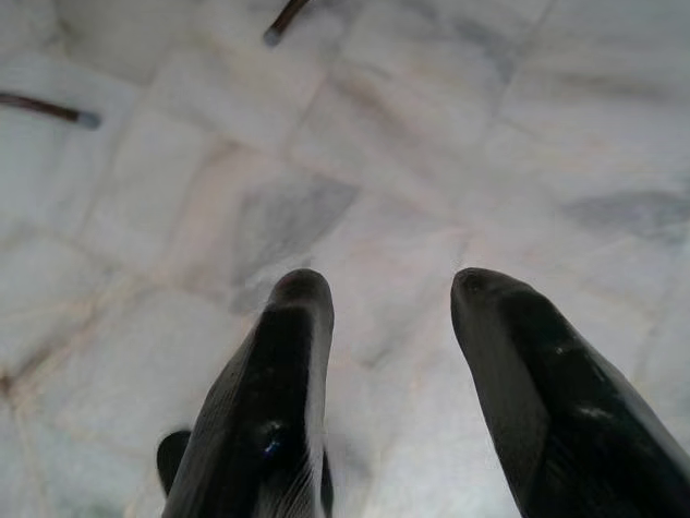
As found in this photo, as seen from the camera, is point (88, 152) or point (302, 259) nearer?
point (302, 259)

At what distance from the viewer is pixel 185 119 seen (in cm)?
78.3

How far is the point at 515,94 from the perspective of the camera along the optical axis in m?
0.789

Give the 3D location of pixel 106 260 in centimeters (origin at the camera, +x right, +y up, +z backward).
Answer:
(-38.7, -0.2, -70.2)

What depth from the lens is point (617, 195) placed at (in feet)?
2.484

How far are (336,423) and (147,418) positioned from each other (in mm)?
273

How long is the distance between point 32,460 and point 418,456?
1.800ft

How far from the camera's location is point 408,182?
0.704 meters

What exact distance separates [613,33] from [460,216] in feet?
1.677

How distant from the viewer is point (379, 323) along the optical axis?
63.8 centimetres

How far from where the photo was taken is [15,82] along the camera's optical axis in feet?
2.693

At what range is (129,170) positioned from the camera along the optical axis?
0.765 metres

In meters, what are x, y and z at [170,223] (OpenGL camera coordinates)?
(-0.286, 0.060, -0.714)

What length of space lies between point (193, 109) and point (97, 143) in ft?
0.608

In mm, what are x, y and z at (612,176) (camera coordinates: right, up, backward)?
(481, 149, -773)

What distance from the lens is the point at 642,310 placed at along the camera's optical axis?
2.063 ft

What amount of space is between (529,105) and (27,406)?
3.151 feet

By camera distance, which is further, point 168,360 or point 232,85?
point 232,85

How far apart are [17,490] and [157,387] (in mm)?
231

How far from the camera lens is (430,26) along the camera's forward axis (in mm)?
811

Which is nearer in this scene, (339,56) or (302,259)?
(302,259)
